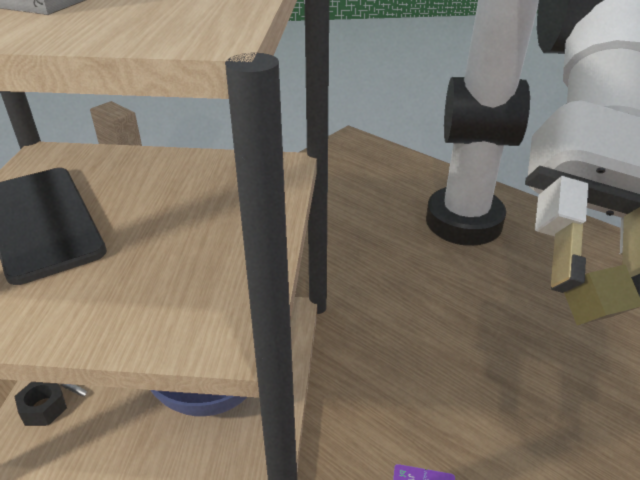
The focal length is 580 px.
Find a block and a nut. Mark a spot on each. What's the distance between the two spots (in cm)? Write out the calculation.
Block: pixel (603, 295), depth ≈ 32.2 cm
Nut: pixel (43, 410), depth ≈ 53.0 cm
Gap across the image ≈ 43.2 cm
Depth gap = 53.0 - 32.2 = 20.8 cm
Total distance = √(gap across the image² + depth gap²) = √(43.2² + 20.8²) = 47.9 cm
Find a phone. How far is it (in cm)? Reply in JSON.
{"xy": [45, 227], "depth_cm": 45.0}
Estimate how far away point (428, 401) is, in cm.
58.2
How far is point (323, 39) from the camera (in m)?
0.49
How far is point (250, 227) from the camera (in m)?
0.26
